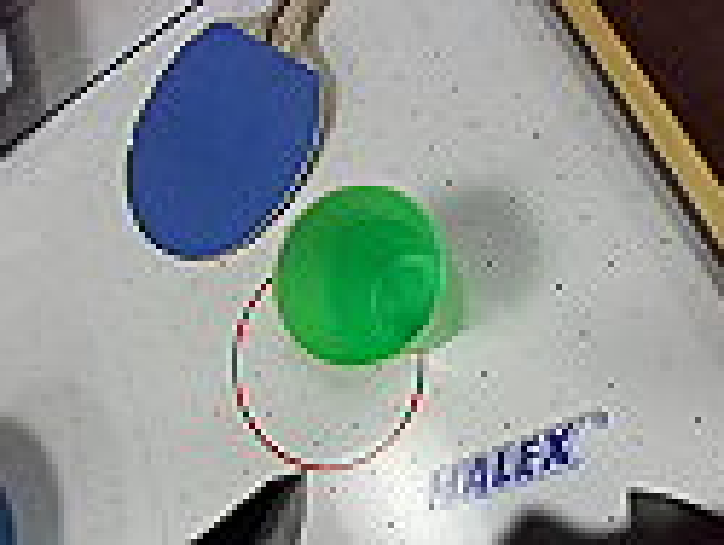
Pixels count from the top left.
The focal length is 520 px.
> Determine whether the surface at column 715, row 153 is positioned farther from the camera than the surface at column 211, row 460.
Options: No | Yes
Yes
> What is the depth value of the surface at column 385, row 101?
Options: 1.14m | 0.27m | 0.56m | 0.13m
0.27m
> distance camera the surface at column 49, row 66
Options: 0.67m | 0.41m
0.41m
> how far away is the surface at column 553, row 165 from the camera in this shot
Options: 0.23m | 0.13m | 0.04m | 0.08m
0.23m
